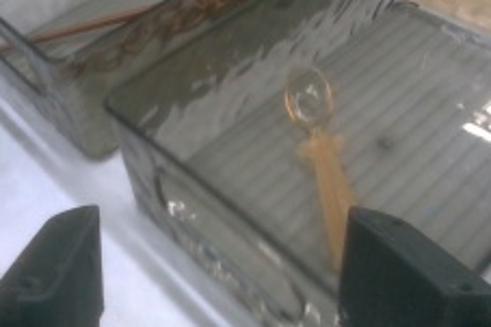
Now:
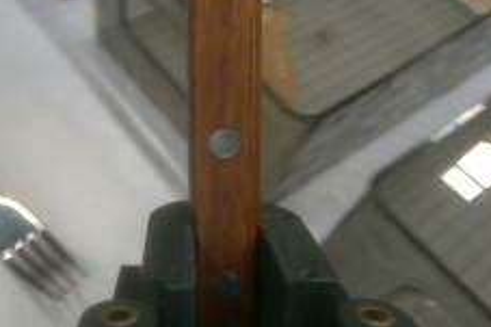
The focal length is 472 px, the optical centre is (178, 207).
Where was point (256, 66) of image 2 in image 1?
moved
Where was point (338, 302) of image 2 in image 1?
on the gripper
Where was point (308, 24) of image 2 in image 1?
[363, 134]
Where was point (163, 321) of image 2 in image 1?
on the gripper
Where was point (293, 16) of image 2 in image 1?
[344, 127]
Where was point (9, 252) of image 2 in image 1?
out of view
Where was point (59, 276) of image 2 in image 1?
out of view
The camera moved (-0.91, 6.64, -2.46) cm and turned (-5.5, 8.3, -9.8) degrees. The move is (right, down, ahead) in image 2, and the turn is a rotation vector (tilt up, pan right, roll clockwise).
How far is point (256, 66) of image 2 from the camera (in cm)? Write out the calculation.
Match in image 1: it moved, so can't triangulate
Depth by eye ≈ 8.0 cm
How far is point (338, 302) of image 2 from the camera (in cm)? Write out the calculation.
Match in image 1: it moves with the camera, so can't triangulate
Depth by eye ≈ 7.2 cm
